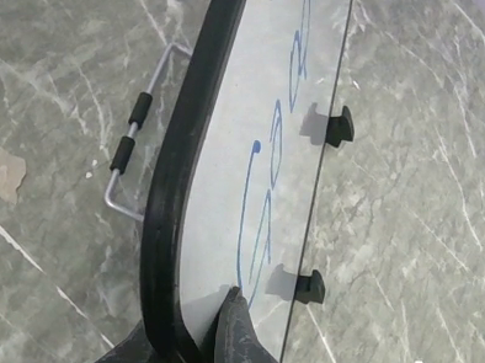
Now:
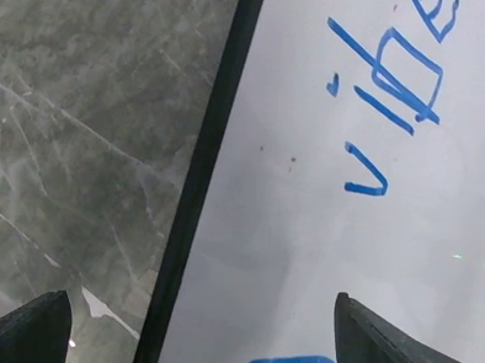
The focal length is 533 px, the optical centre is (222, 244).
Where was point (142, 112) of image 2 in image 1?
[9, 25]
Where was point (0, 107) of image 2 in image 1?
out of view
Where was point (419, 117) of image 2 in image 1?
moved
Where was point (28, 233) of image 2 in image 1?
out of view
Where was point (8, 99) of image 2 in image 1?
out of view
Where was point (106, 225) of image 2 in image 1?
out of view
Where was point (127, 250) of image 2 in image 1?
out of view
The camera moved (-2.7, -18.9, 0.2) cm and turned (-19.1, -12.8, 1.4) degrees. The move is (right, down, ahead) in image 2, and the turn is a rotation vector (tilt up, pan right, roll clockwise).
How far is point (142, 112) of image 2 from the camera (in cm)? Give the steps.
In image 1: (9, 25)
Lens distortion: small
With the camera's turn undone = (9, 25) rotated by (19.1, 12.8, -1.4) degrees = (100, -194)
Shift in y = -194 - 112 = -306 px
Pixels from centre = -194 - 244 = -438 px
Depth = (focal length · move down - pixels from centre · move ahead) / shift = (533 · (-18.9) - (-438) · 0.2) / (-306) = (-10073.7 - (-87.6)) / (-306) = -9986.1 / (-306) = 32.6 cm
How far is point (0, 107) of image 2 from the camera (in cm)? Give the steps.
In image 1: out of view, so can't triangulate
Depth ≈ 30.7 cm
